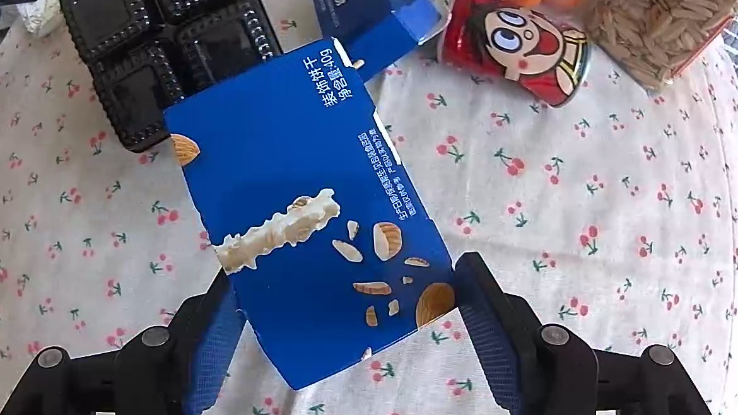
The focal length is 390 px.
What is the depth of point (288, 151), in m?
0.104
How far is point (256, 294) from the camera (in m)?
0.094
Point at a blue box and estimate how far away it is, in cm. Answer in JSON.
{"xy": [291, 130], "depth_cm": 10.5}
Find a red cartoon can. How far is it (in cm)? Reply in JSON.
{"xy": [491, 36], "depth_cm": 19.1}
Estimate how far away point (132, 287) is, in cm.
18.7
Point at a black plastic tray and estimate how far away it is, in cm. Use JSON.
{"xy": [169, 19], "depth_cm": 18.0}
